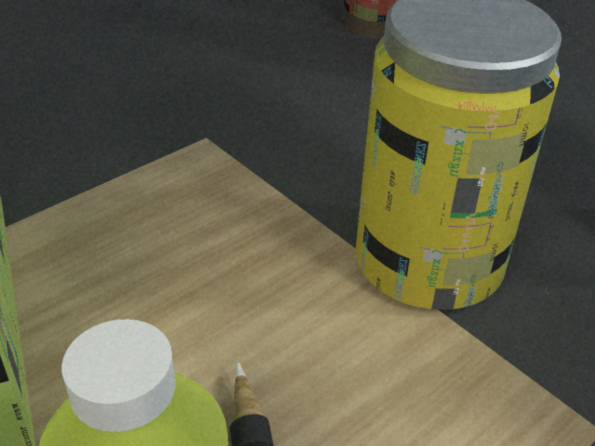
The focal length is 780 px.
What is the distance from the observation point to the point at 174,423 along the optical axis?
229mm

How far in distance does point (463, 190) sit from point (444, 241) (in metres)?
0.032

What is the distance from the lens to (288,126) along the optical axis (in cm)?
55.0

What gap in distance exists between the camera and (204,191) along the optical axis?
49.2 centimetres

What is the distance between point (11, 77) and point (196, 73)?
13.6 centimetres

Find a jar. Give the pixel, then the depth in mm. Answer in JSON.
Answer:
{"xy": [452, 145], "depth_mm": 343}

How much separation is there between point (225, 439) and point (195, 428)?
0.62 inches

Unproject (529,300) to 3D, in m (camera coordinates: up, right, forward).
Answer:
(-0.043, 0.129, 0.427)

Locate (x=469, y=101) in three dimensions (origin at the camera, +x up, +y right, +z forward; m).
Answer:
(0.052, 0.074, 0.330)

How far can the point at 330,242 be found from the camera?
0.458 m

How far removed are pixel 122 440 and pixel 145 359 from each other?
0.024 m

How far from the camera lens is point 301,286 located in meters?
0.431

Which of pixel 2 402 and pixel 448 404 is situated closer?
pixel 2 402

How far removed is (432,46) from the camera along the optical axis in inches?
12.98

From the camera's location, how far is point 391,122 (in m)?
0.356

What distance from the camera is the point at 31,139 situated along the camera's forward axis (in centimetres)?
53.0
